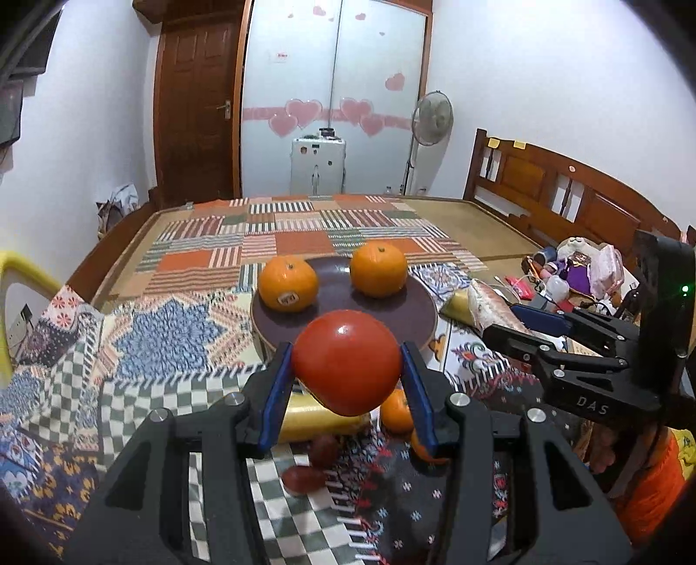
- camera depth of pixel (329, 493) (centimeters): 13
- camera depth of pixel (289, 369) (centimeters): 10
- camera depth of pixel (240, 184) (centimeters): 191
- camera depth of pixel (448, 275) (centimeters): 39
